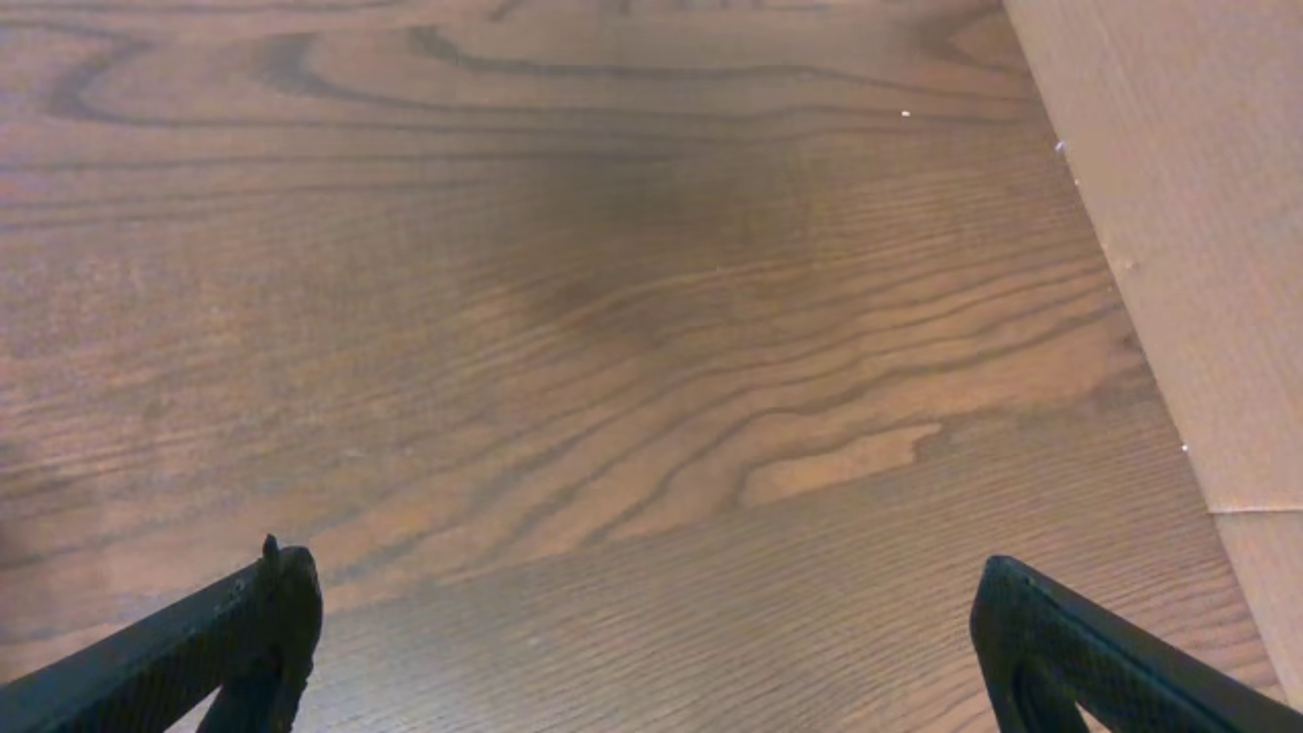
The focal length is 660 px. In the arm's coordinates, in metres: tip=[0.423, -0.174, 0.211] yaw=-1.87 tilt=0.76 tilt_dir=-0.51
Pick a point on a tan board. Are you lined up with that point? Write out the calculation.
Tan board: pixel (1202, 243)
Spot straight below the gripper: (553, 583)
Gap right in the picture ~ 0.344 m
Gap up in the picture ~ 0.180 m
Picture right, in the arm's axes = (cos(yaw), sin(yaw)) = (cos(-1.87), sin(-1.87)) = (-0.295, -0.956)
Picture up, in the arm's axes = (-sin(yaw), cos(yaw)) = (0.956, -0.295)
Move = gap right * picture right + gap up * picture up = 0.344 * (-0.295, -0.956) + 0.180 * (0.956, -0.295) = (0.071, -0.382) m
Goal = tip + move = (0.423, -0.174) + (0.071, -0.382) = (0.494, -0.556) m
Distance to move = sqrt(0.071**2 + (-0.382)**2) = 0.389 m
Lined up (within 0.02 m)? 0.389 >= 0.02, so no
